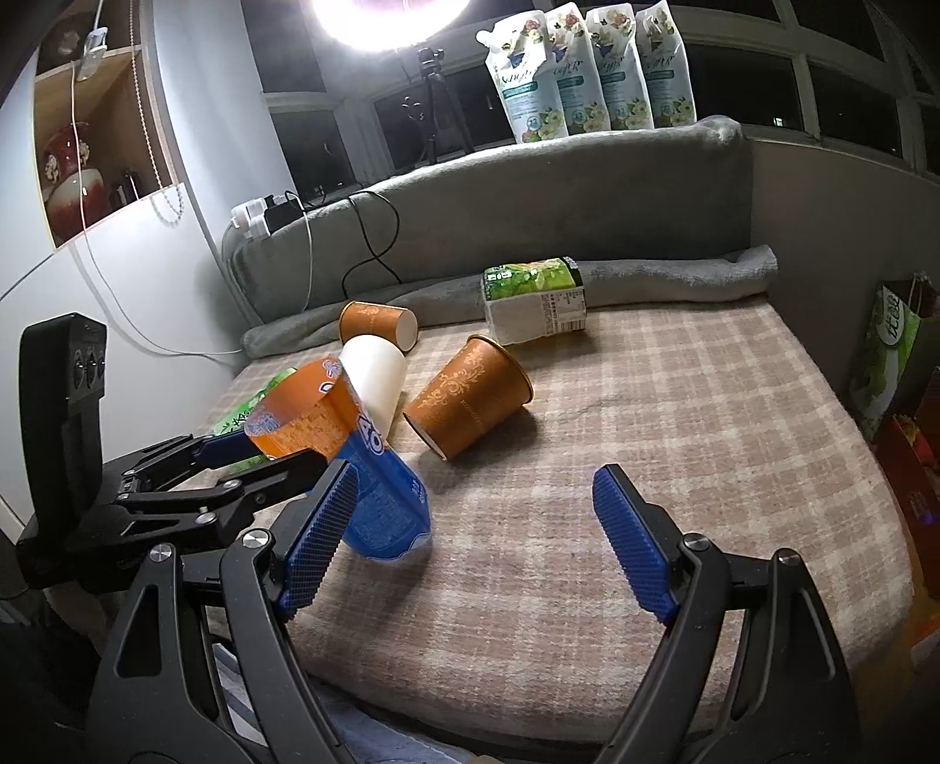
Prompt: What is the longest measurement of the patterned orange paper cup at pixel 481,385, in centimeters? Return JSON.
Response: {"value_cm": 8.7}

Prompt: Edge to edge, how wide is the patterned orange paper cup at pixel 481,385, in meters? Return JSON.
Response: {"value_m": 0.058}

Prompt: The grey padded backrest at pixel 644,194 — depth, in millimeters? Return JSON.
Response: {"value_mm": 350}

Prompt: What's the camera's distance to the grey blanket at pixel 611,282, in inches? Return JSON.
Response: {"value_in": 14.7}

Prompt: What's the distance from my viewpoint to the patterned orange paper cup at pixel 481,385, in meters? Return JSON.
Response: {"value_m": 0.260}

